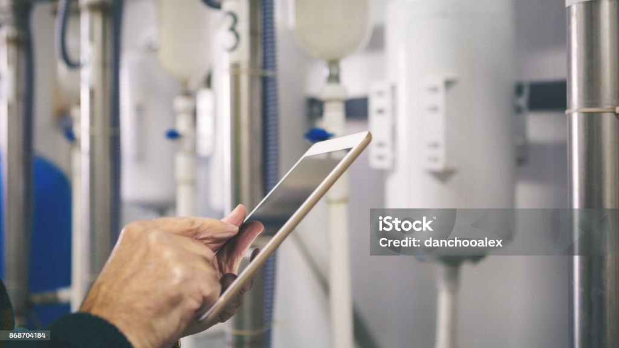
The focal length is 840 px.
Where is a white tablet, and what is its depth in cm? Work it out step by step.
Position in the image: (291, 204)
Edges: (199, 319), (364, 132)
Span in the image = √((364 − 199)² + (319 − 132)²) = 249 px
Real span ≈ 22.5 cm
Distance from the camera = focal length × real span / span in the image = 840 × 22.5 / 249 = 75.9 cm
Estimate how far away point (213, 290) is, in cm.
69.3
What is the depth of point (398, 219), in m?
1.091
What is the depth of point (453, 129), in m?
1.068
